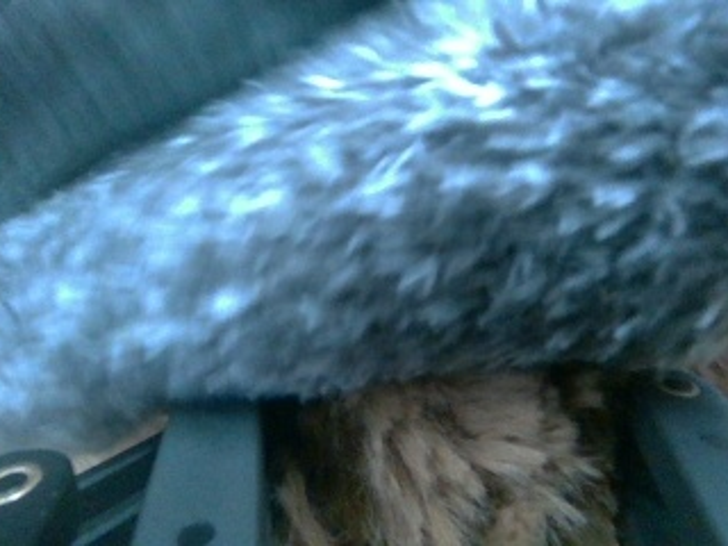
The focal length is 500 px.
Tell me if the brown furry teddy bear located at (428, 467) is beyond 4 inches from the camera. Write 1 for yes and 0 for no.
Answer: 0
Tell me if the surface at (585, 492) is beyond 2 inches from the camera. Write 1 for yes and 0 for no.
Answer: 1
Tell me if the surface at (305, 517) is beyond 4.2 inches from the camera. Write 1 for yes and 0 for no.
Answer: 0
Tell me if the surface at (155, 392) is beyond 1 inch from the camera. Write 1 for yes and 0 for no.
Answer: 1
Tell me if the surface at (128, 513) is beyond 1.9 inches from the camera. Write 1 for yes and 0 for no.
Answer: 1
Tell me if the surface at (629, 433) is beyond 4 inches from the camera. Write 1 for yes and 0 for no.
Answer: 0
